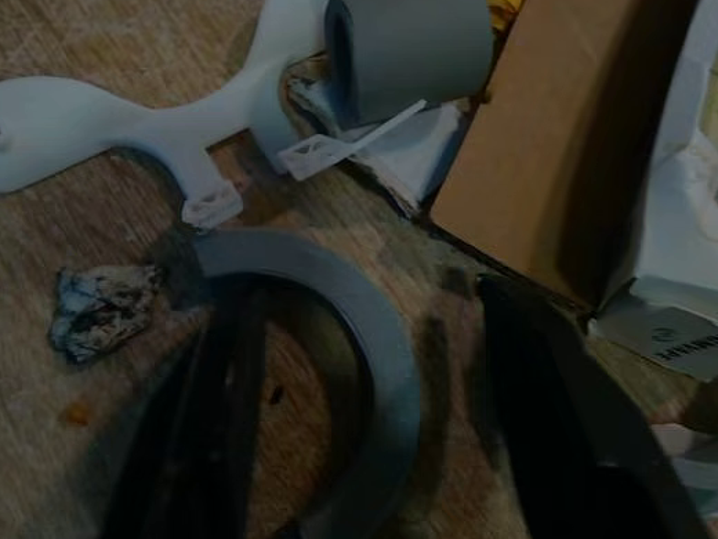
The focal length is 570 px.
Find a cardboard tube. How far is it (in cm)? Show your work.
Location: (409, 39)
Edges: (331, 60), (490, 33)
Span in pixels = sqrt((490 - 331)^2 + (60 - 33)^2) = 161 px
Actual span ≈ 3.4 cm
Distance from the camera = focal length * actual span / span in pixels = 570 * 3.4 / 161 = 12.0 cm
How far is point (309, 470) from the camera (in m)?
0.109
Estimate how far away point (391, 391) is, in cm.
10.7
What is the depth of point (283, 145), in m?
0.124
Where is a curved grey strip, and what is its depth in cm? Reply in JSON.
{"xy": [363, 495], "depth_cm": 10.2}
